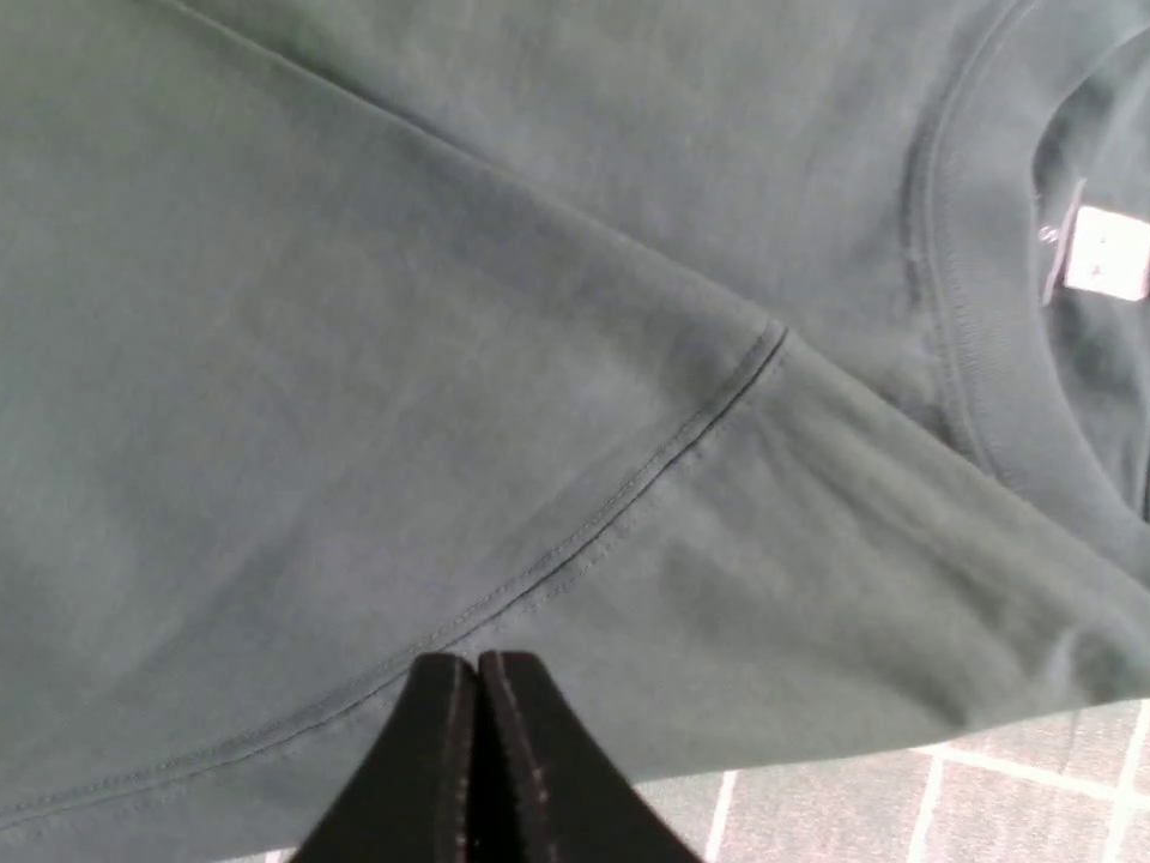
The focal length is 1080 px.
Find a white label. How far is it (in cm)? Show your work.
Pixel: (1105, 252)
Opposite edges: (1104, 293), (1121, 215)
Size in the image = √((1121 − 1104)² + (293 − 215)²) = 80 px
Physical size ≈ 2.0 cm
Distance = focal length × physical size ÷ size in the image = 1080 × 2.0 ÷ 80 = 27.0 cm
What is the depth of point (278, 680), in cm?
24.2
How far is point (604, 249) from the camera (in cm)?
24.6
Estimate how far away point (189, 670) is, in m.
0.239
